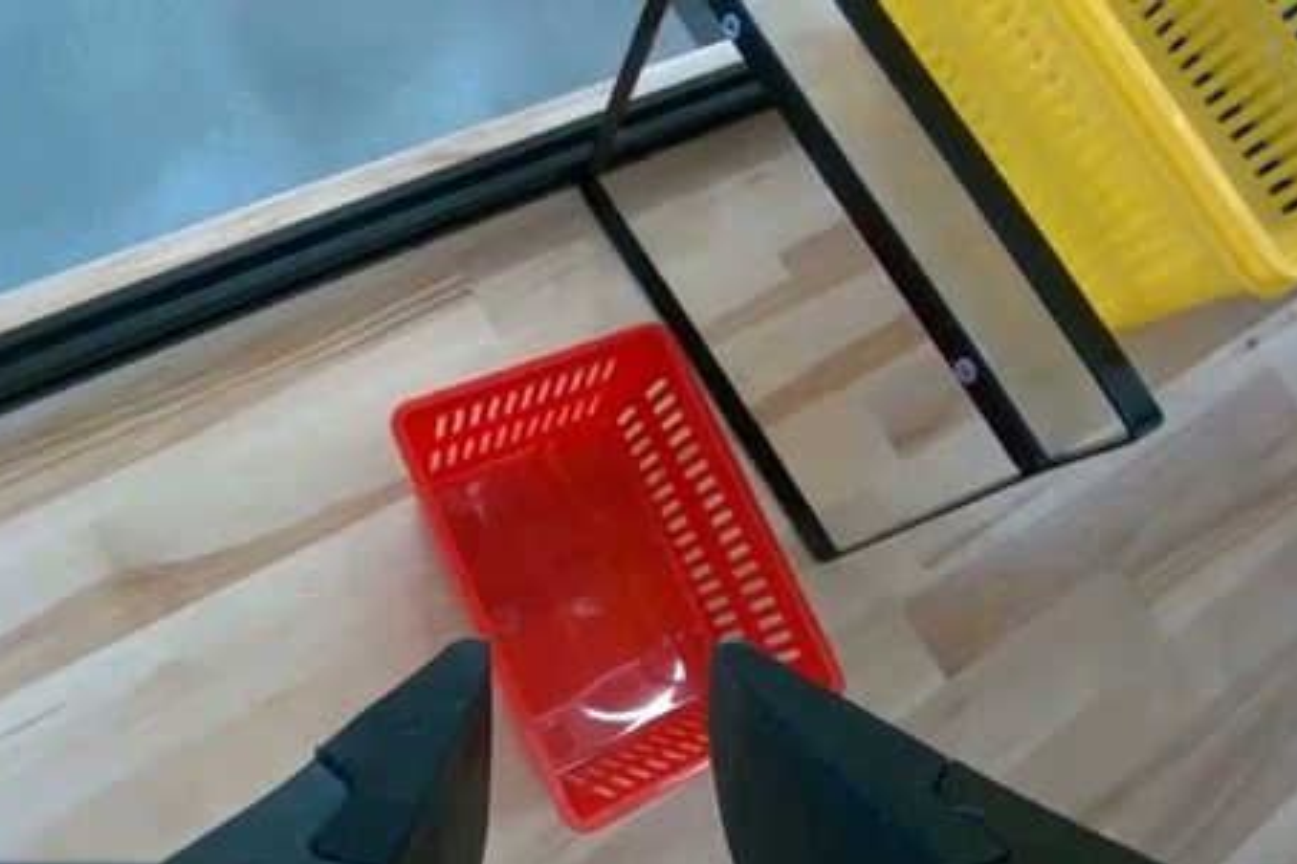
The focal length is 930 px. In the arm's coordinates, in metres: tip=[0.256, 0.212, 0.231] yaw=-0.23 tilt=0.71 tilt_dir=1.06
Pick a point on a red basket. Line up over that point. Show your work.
Red basket: at (598, 564)
Where the gripper would land: (407, 789)
Gap right in the picture: about 0.073 m
Gap up in the picture: about 0.089 m
Picture right, in the arm's axes = (cos(yaw), sin(yaw)) = (cos(-0.23), sin(-0.23)) = (0.974, -0.228)
Picture up, in the arm's axes = (-sin(yaw), cos(yaw)) = (0.228, 0.974)
Move = gap right * picture right + gap up * picture up = 0.073 * (0.974, -0.228) + 0.089 * (0.228, 0.974) = (0.091, 0.070) m
New position = tip + move = (0.256, 0.212) + (0.091, 0.070) = (0.347, 0.282) m
Distance to move = sqrt(0.091^2 + 0.070^2) = 0.115 m
Lined up already (within 0.02 m)? 0.115 >= 0.02, so no
